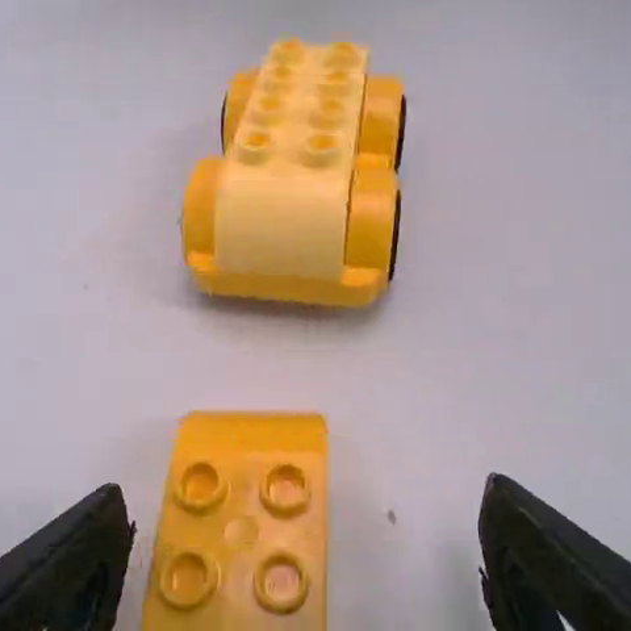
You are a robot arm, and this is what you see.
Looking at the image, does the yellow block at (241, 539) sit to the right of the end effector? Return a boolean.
false

